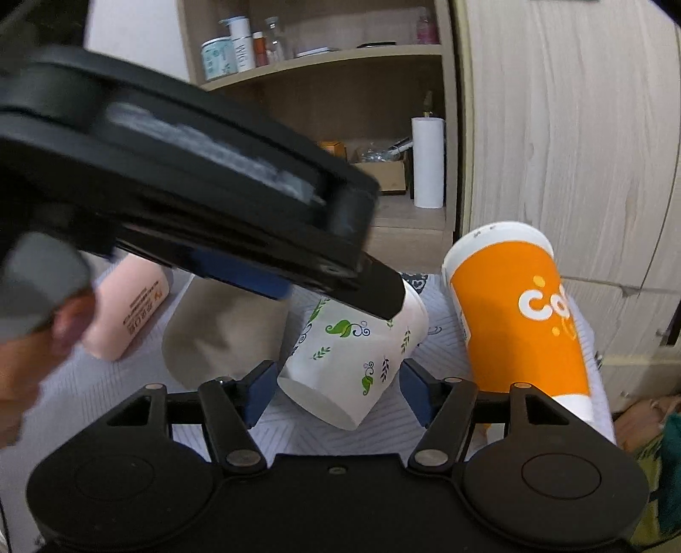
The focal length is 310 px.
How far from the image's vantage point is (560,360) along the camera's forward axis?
0.402ft

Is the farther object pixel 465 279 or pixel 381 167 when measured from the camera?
pixel 381 167

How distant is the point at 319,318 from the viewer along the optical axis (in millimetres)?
176

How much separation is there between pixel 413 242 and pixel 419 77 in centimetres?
42.2

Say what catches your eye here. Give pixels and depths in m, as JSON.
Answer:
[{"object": "pink tumbler", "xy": [127, 314], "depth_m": 0.237}, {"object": "orange paper cup", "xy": [520, 323], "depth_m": 0.144}, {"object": "beige tumbler", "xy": [221, 331], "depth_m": 0.163}]

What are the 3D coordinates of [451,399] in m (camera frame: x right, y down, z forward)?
(0.032, 0.030, 0.082)

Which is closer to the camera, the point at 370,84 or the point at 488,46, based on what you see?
the point at 488,46

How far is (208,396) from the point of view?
82 mm

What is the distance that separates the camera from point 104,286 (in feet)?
0.78

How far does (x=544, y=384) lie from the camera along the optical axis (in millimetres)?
118

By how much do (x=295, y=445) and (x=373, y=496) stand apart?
0.14 metres

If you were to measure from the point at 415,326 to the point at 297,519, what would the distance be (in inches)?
5.66

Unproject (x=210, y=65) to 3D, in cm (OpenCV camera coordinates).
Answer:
(-24.7, -44.6, 46.2)

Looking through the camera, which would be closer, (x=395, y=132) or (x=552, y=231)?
(x=552, y=231)

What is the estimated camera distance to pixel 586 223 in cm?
38.1

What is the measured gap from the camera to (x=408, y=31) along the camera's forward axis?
527mm

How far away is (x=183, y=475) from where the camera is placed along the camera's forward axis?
0.05m

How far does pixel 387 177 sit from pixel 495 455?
2.096 ft
